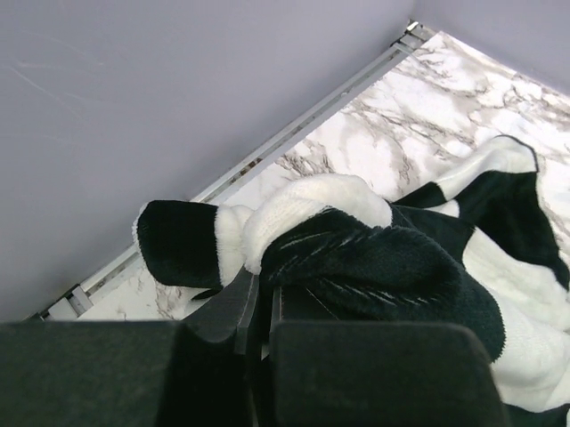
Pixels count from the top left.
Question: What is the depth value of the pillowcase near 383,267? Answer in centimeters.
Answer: It's roughly 11.6 centimeters from the lens.

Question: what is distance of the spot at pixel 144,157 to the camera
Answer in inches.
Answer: I'd estimate 14.3 inches.

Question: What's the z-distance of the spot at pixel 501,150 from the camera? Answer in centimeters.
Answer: About 40.9 centimeters.

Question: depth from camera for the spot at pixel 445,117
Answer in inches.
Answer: Estimated at 18.8 inches.

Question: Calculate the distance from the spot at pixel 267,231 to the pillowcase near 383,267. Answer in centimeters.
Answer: Approximately 4.1 centimeters.

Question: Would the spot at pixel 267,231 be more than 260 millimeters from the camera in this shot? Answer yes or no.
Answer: no

